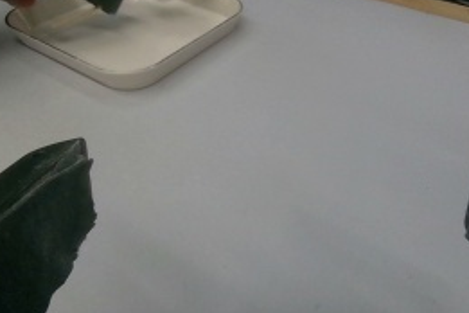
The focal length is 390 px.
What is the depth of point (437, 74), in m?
0.295
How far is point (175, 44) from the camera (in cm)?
31.3
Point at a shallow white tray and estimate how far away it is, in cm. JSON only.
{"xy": [126, 47], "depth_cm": 30.6}
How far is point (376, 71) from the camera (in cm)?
29.7
